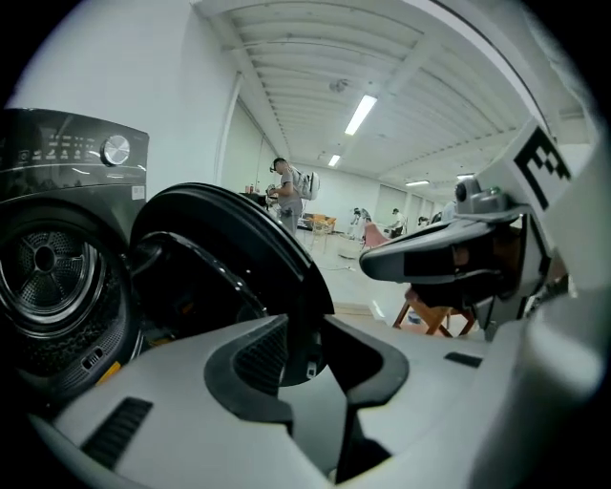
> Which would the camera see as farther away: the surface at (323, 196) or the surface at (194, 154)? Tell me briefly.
The surface at (323, 196), it's more distant.
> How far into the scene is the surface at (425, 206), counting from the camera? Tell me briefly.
Around 5.30m.
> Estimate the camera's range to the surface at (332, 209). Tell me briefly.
5.87m or so.
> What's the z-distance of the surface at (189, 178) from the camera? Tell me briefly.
Looks like 1.13m.
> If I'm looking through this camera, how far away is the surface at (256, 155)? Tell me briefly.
2.87m or so.
